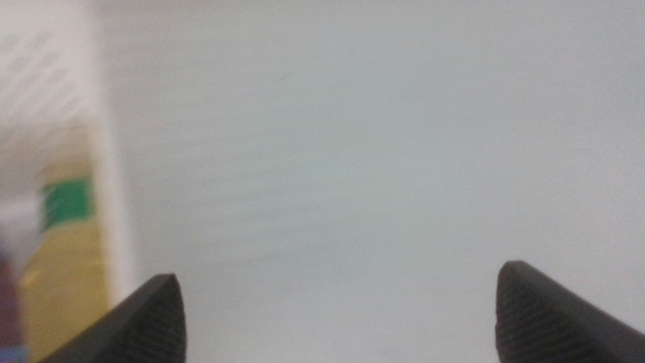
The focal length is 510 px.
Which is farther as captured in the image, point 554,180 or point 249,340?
point 554,180

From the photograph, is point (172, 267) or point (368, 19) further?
point (368, 19)

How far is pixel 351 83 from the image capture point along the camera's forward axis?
0.449 meters

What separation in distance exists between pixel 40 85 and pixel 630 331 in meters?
0.433

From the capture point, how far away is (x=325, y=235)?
0.400 metres

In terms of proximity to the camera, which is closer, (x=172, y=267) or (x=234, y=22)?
(x=172, y=267)

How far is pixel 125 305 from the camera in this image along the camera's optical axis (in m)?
0.101

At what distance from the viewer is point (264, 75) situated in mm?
441

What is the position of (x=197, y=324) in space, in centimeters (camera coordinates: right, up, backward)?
(-8.8, -10.2, -36.7)

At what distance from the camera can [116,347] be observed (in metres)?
0.086

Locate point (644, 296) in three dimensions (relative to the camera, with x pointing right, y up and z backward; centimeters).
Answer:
(25.8, -9.2, -41.2)

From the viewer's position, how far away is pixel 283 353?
0.368 metres

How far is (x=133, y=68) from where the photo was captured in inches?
16.88

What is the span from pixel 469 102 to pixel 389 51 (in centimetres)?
8.5

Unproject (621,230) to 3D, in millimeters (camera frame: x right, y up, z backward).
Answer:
(250, -41, -429)

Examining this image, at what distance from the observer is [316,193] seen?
1.349 ft

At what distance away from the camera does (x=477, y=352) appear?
383mm

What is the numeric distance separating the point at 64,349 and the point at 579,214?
1.411ft

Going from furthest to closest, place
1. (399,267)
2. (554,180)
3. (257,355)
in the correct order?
(554,180), (399,267), (257,355)

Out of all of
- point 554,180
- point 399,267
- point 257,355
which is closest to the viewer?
point 257,355

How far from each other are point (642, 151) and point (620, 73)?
0.080 metres

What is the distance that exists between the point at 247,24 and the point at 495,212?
0.882 feet

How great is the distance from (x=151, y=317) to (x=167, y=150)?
1.068 ft
